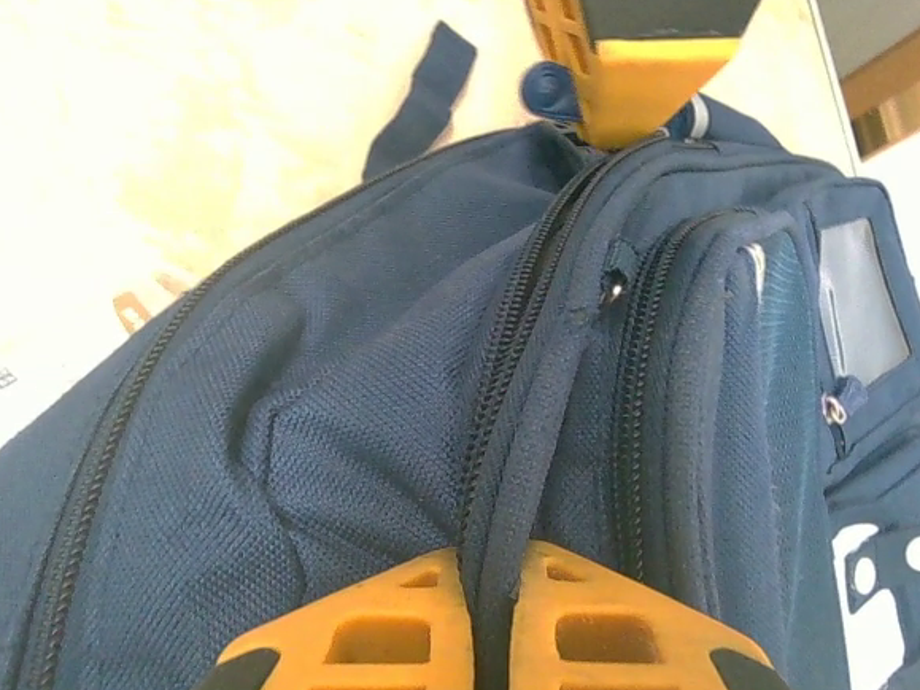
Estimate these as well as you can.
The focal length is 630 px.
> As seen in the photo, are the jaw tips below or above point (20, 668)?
above
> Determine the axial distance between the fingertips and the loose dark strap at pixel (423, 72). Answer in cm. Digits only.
26.2
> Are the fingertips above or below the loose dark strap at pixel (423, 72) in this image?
below
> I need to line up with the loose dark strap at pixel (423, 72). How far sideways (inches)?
left by 1.4
